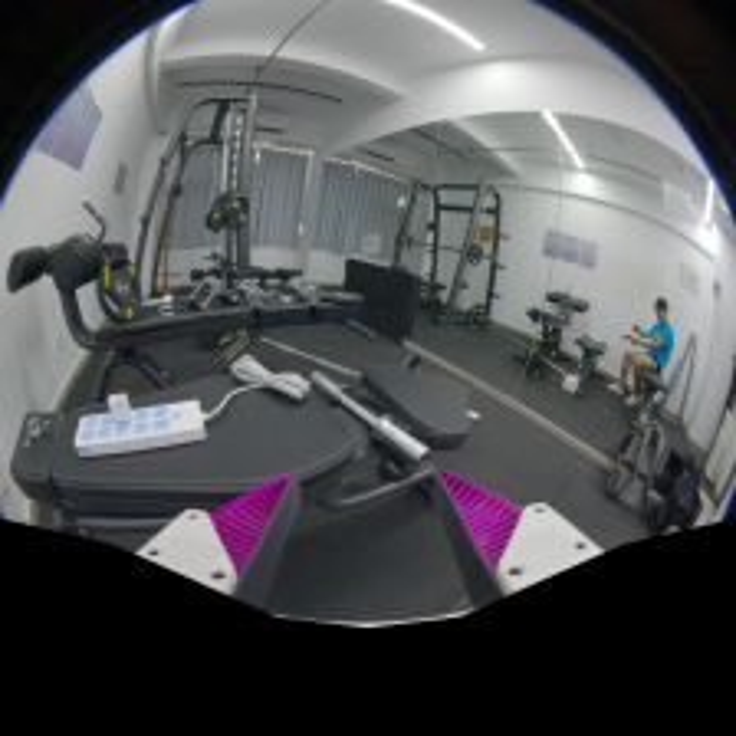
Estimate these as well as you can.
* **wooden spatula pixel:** not in frame
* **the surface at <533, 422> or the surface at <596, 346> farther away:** the surface at <596, 346>
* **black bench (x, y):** <267, 435>
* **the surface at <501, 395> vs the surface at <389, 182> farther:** the surface at <389, 182>
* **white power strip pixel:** <139, 425>
